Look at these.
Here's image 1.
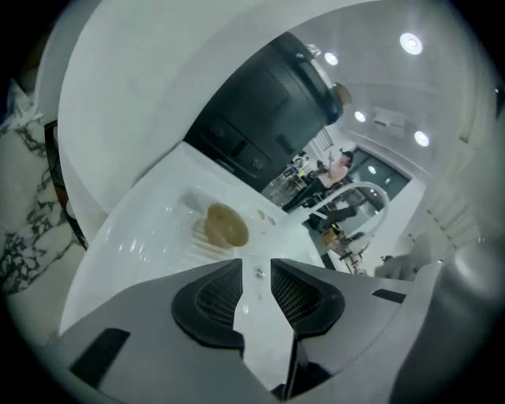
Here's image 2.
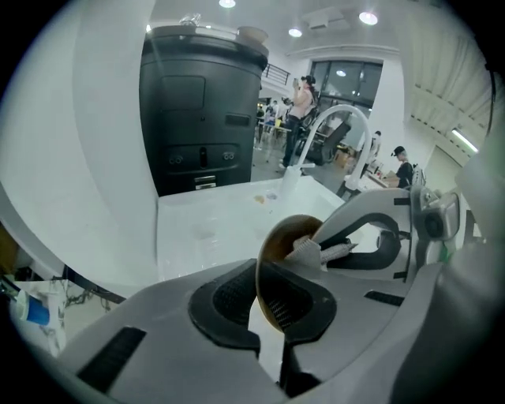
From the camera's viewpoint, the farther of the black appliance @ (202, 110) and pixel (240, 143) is pixel (240, 143).
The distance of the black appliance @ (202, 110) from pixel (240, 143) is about 21.1 centimetres.
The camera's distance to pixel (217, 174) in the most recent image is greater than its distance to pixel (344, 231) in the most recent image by 45.6 centimetres.
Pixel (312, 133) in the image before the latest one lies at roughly 49.8 centimetres from the camera.
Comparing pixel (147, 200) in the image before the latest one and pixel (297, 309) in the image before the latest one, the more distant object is pixel (147, 200) in the image before the latest one.
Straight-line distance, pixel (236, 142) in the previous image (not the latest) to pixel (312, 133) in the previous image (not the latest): 36.6 centimetres.
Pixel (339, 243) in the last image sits 9.3 centimetres from the camera.
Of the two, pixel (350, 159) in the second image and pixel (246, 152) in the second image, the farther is pixel (350, 159) in the second image.
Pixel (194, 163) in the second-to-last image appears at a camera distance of 28.2 centimetres.
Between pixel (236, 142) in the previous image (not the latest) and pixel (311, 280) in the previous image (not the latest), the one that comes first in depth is pixel (311, 280) in the previous image (not the latest).
